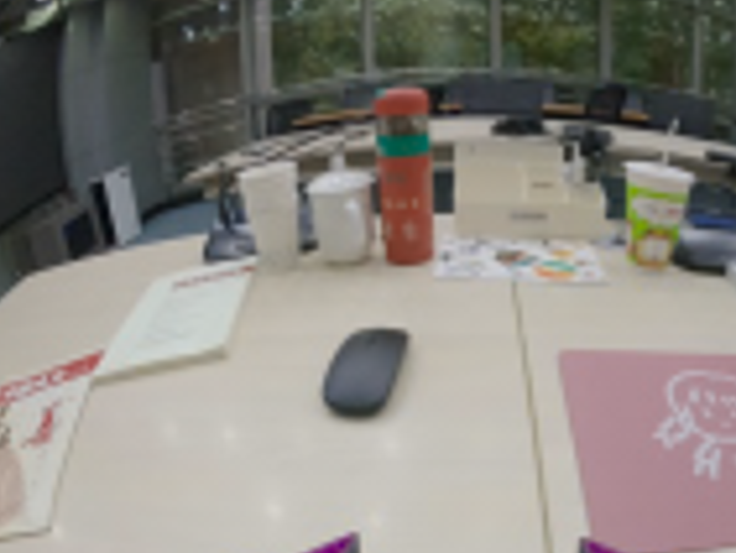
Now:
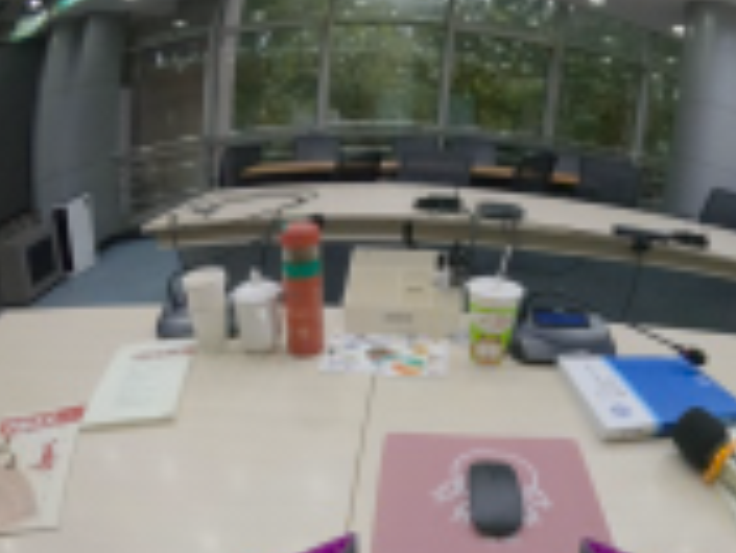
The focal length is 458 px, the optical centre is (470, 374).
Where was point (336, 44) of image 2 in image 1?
[373, 1]
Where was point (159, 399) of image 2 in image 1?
[205, 329]
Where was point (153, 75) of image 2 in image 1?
[185, 49]
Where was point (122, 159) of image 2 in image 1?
[160, 128]
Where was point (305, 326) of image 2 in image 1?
[410, 220]
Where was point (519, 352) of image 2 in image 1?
[681, 256]
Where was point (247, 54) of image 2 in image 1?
[281, 22]
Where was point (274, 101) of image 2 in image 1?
[312, 64]
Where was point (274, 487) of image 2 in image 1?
[398, 440]
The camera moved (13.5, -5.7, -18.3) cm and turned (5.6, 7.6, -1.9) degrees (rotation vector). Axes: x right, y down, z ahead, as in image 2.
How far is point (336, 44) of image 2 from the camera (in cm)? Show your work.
In image 1: (373, 1)
Lens distortion: too large to triangulate
Depth by eye ≈ 394.5 cm
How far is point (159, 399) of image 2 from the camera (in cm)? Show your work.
In image 1: (205, 329)
Lens distortion: too large to triangulate
Depth by eye ≈ 57.8 cm
